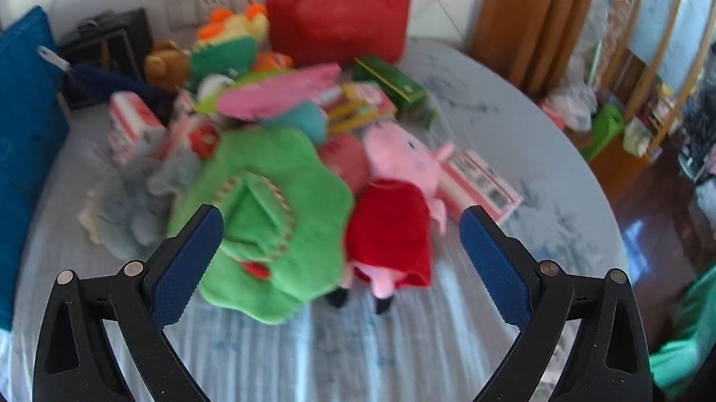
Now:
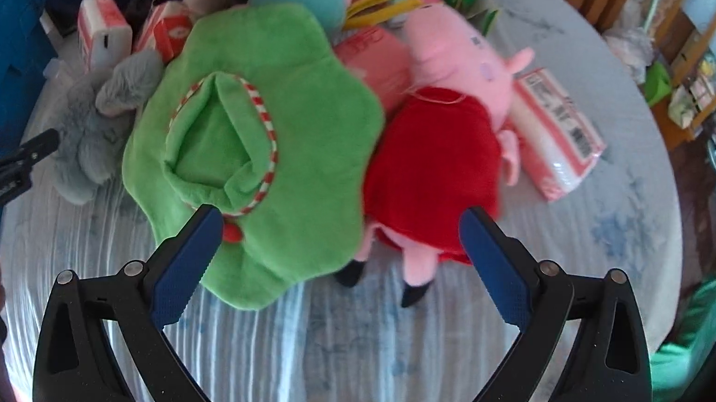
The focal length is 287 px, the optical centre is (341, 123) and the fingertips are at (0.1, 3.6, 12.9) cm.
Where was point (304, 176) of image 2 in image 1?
[309, 235]
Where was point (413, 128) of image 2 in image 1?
[373, 204]
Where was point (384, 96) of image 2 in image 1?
[352, 184]
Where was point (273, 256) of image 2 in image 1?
[291, 284]
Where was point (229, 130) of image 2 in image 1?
[258, 209]
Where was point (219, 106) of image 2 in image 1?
[250, 194]
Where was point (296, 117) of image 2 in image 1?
[302, 201]
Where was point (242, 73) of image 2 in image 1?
[265, 174]
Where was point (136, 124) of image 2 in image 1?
[181, 203]
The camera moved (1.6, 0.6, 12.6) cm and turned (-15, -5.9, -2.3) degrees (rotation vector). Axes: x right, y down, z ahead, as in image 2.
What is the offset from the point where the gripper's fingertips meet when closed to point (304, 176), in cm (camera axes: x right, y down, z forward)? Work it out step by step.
Same point in image 1: (309, 235)
Lens distortion: small
With the camera's turn undone = (309, 235) rotated by (15, 5.9, 2.3) degrees = (337, 154)
Shift in x = 337 - 304 = 33 px
Pixels from centre = 337 - 341 = -4 px
Depth = (focal length * move right - pixels from centre * move ahead) / shift = (287 * 1.6 - (-4) * 12.6) / 33 = (459.2 - (-50.4)) / 33 = 509.6 / 33 = 15.4 cm
Right of the camera = (x - centre x) * depth / focal length = (304 - 341) * 15.4 / 287 = -2.0 cm
Down from the camera = (y - centre y) * depth / focal length = (176 - 123) * 15.4 / 287 = 2.8 cm
Offset = (right, down, depth) - fingertips = (-2.0, 2.8, 15.4) - (0.1, 3.6, 12.9) = (-2.1, -0.8, 2.5) cm
Is that point where the fingertips would close? no
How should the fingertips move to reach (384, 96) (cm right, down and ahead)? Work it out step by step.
Same point in image 1: (352, 184)
Lens distortion: too large to triangulate
Estimated depth: about 23.4 cm
Right of the camera = (x - centre x) * depth / focal length = (384 - 341) * 23.4 / 287 = 3.5 cm
Down from the camera = (y - centre y) * depth / focal length = (96 - 123) * 23.4 / 287 = -2.2 cm
Offset = (right, down, depth) - fingertips = (3.5, -2.2, 23.4) - (0.1, 3.6, 12.9) = (3.4, -5.8, 10.5) cm
Is that point where the fingertips would close? no
